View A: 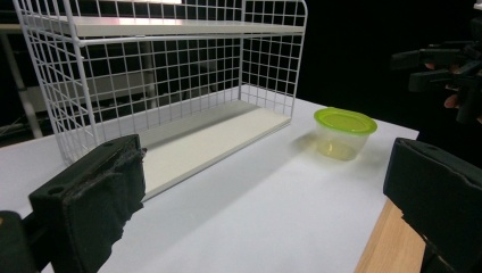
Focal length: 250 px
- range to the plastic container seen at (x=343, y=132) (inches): 15
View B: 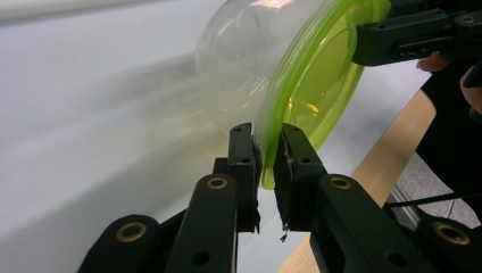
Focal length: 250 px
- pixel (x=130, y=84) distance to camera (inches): 7
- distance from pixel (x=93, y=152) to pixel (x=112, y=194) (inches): 1
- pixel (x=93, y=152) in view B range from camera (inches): 6
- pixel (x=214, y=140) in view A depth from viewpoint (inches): 17
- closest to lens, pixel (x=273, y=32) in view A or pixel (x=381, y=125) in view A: pixel (x=273, y=32) in view A
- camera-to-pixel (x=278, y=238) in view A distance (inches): 11
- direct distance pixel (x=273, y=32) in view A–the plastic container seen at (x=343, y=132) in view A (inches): 8
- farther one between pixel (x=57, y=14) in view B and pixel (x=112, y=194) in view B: pixel (x=57, y=14) in view B
